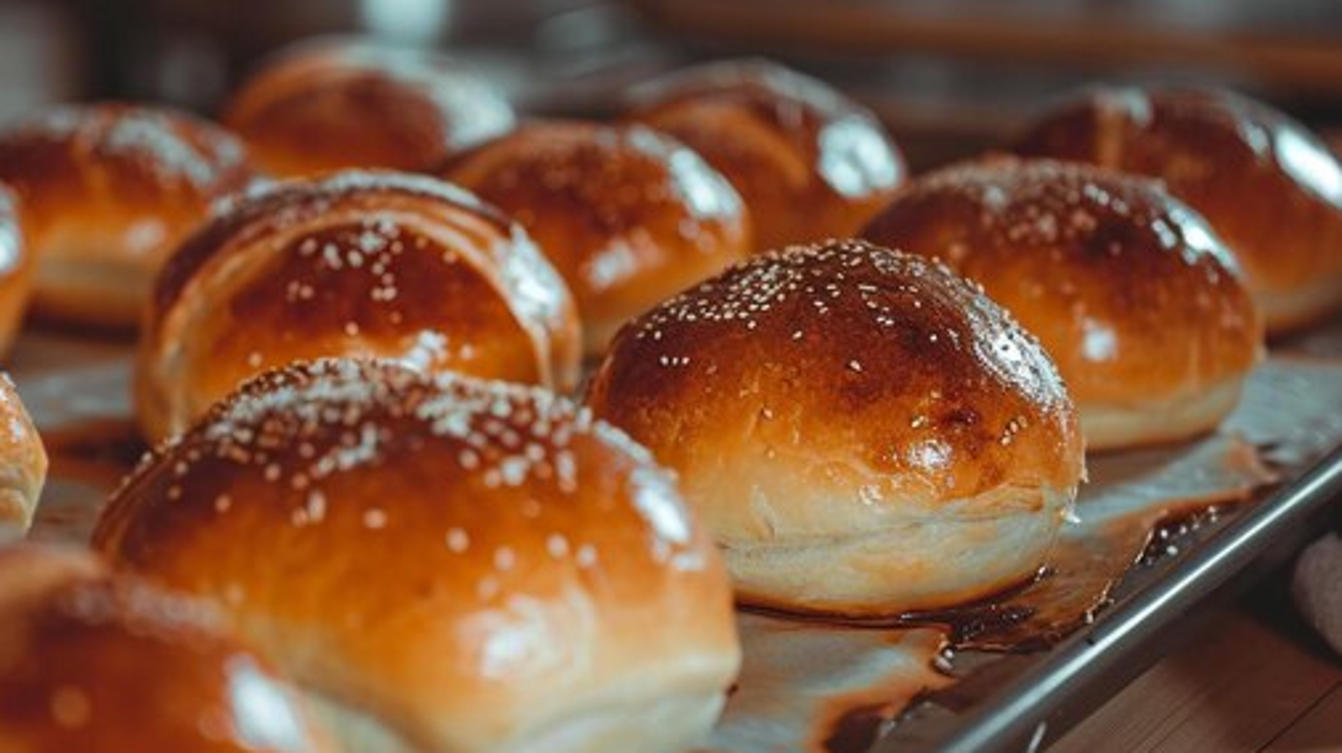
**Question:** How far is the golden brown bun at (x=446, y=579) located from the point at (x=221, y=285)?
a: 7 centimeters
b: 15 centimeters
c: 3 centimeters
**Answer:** b

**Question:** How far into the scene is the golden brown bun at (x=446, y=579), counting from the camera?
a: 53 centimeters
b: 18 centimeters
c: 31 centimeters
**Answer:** a

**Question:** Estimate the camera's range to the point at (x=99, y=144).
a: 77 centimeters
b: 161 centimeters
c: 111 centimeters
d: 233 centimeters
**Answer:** a

